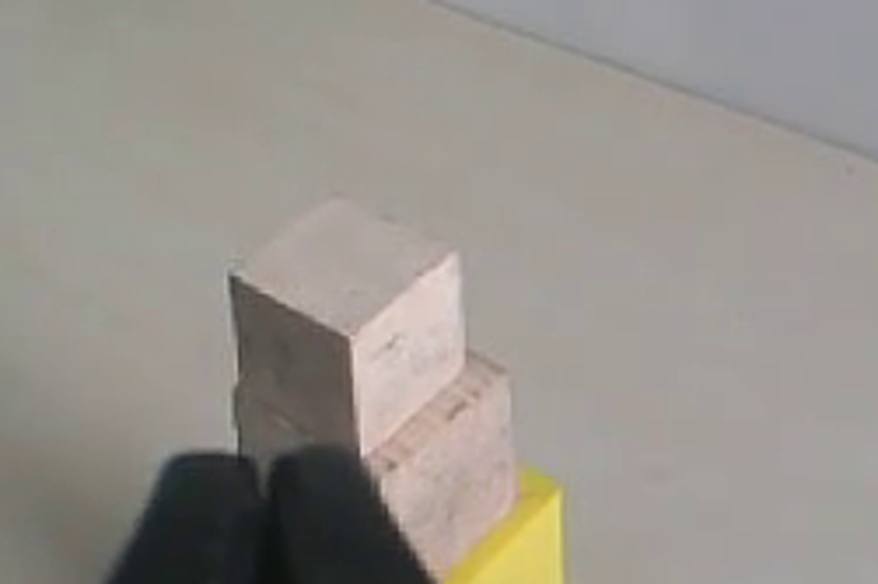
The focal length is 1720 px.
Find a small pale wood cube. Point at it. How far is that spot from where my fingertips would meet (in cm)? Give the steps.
Where the fingertips would meet: at (265, 581), depth ≈ 12.0 cm
Small pale wood cube: at (344, 305), depth ≈ 40.0 cm
Forward = object depth − fingertip depth = 40.0 − 12.0 = 28.0 cm
Right of the fingertips ≈ 2.2 cm
Down from the fingertips ≈ 1.5 cm
Distance = √(forward² + right² + down²) = √(28.0² + 2.2² + 1.5²) = 28.1 cm
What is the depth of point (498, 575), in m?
0.439
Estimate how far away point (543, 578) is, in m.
0.460
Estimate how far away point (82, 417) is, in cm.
68.7
